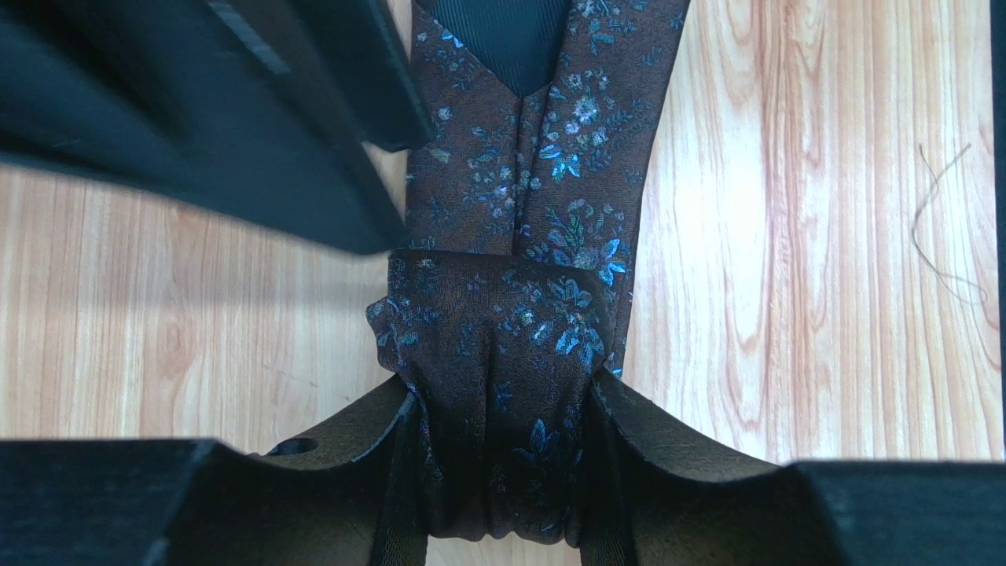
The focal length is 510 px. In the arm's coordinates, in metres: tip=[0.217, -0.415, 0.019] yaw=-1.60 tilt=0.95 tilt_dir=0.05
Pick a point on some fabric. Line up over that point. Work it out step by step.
Fabric: pixel (497, 319)
Spot straight below the gripper: (507, 352)
Offset right in the image ≈ 0.002 m
Offset up in the image ≈ 0.010 m
Image right, in the arm's axes = (cos(yaw), sin(yaw)) = (cos(-1.60), sin(-1.60)) = (-0.029, -1.000)
Image up, in the arm's axes = (-sin(yaw), cos(yaw)) = (1.000, -0.029)
Move = offset right × image right + offset up × image up = 0.002 × (-0.029, -1.000) + 0.010 × (1.000, -0.029) = (0.010, -0.002) m
New position = tip + move = (0.217, -0.415) + (0.010, -0.002) = (0.227, -0.417) m
Distance to move = √(0.010² + (-0.002)²) = 0.010 m
Lined up before moving (within 0.02 m)? 0.010 < 0.02, so yes
